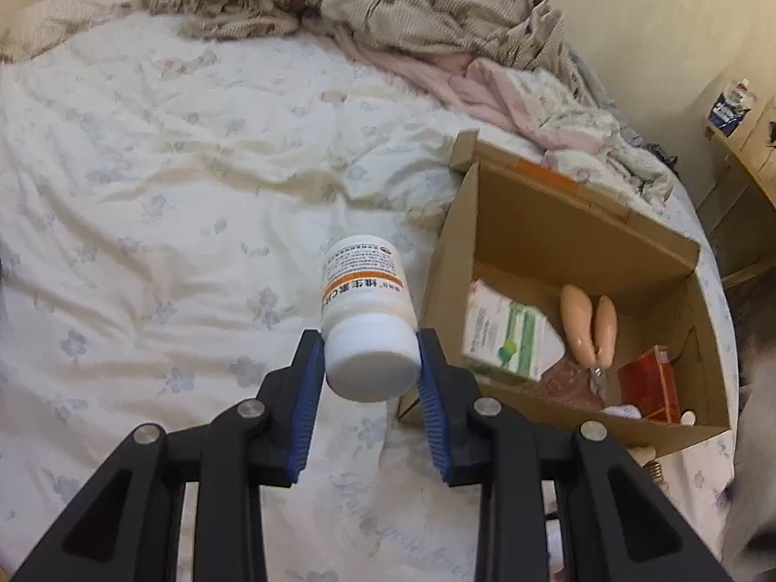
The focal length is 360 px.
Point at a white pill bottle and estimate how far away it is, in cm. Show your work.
Location: (368, 315)
Endpoints: (321, 323), (414, 313)
Size in the image = sqrt((414 - 321)**2 + (323 - 313)**2) = 94 px
Actual size ~ 3.1 cm
Distance from the camera = focal length * actual size / size in the image = 360 * 3.1 / 94 = 11.9 cm
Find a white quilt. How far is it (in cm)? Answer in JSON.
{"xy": [165, 189], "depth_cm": 31.7}
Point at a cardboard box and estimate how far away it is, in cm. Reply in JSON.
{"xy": [523, 228], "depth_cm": 30.1}
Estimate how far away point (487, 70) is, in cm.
58.7
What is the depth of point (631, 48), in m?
0.737
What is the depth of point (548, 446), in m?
0.064
